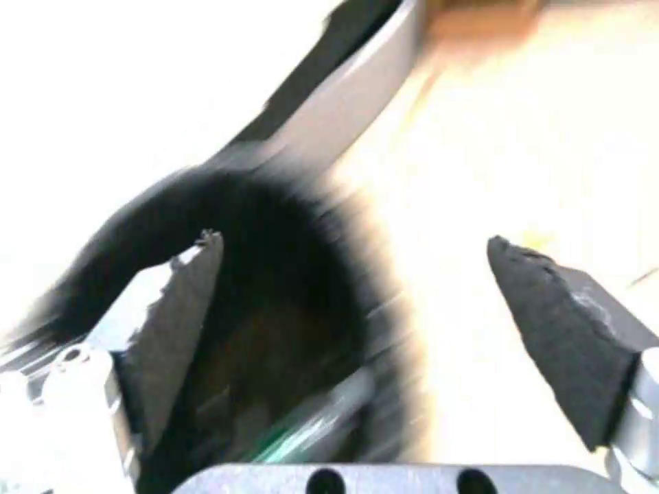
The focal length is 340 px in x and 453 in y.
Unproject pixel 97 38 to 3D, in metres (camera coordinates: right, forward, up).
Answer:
(-0.361, 0.513, 0.242)

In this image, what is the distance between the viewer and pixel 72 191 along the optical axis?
19.50 inches

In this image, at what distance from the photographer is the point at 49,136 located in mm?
470

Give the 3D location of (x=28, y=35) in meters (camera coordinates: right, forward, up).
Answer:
(-0.417, 0.459, 0.219)

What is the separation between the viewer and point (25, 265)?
0.460m

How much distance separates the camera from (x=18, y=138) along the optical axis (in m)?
0.446

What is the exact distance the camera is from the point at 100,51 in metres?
0.514

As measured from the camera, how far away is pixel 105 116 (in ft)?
1.717

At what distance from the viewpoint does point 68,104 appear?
48.3 cm

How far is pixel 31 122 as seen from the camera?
455 mm

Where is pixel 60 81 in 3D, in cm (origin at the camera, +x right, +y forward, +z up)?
(-39.0, 47.7, 17.9)

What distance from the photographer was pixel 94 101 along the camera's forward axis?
0.508 metres
